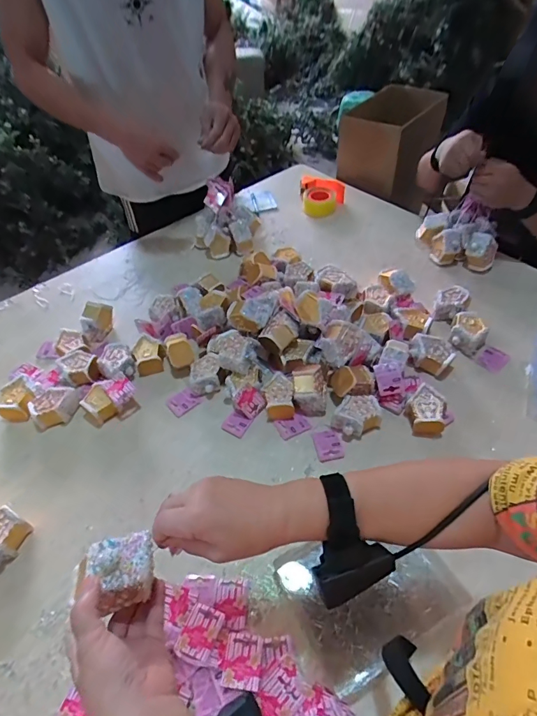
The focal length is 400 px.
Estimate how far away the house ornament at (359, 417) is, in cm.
72.7
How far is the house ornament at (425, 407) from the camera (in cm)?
72.6
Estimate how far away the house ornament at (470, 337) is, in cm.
83.7
